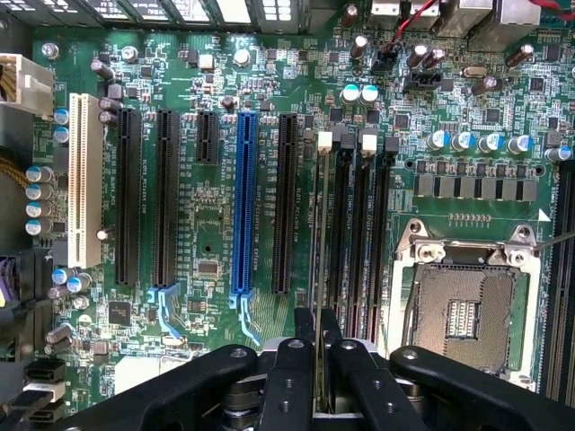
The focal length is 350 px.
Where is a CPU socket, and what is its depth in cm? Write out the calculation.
Location: (467, 305)
Edges: (389, 299), (536, 307)
Apparent size = sqrt((536 - 389)^2 + (307 - 299)^2) = 147 px
Physical size ≈ 7.7 cm
Distance = focal length * physical size / apparent size = 350 * 7.7 / 147 = 18.3 cm
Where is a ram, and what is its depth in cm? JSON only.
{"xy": [316, 242], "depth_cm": 18.4}
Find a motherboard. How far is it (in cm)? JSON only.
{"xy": [207, 242], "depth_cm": 18.7}
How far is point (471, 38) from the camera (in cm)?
17.3
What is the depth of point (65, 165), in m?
0.183
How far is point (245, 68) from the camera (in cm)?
18.1
